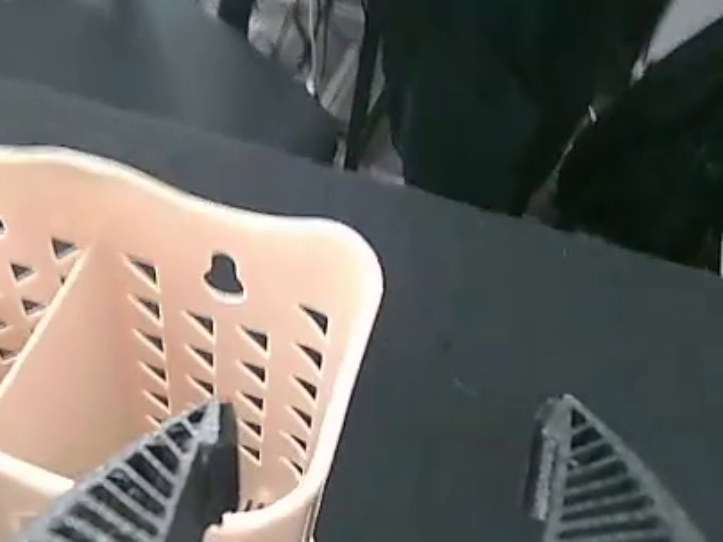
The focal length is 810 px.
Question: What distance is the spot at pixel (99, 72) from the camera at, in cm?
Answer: 80.6 centimetres.

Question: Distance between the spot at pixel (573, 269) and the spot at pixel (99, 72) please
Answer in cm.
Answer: 60.3 centimetres.

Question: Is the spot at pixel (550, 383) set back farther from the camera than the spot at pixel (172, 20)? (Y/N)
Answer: N.

